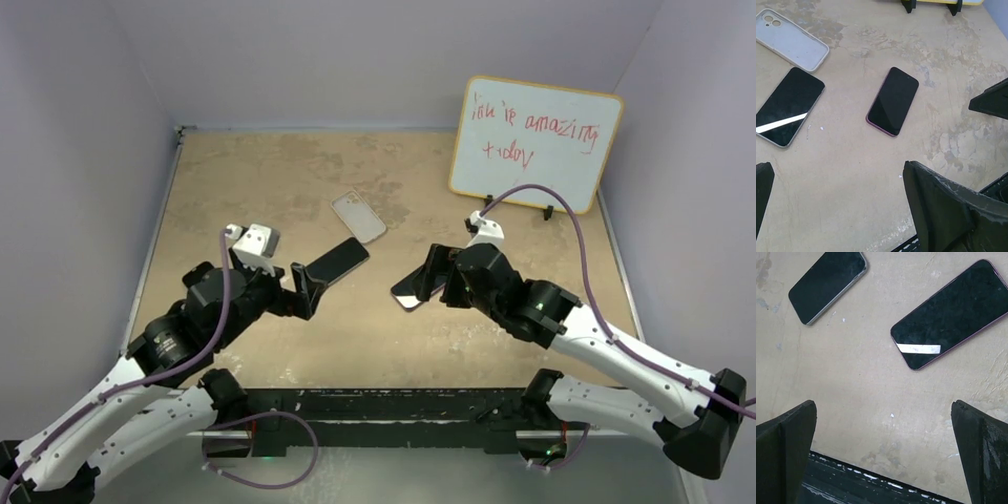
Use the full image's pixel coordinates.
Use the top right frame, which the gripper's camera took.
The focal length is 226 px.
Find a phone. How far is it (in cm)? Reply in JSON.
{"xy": [788, 106], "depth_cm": 38.2}
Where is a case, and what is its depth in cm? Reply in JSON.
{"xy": [787, 39], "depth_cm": 43.2}
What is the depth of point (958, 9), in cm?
60.1
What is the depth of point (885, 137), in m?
0.42
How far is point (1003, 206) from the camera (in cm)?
7.6
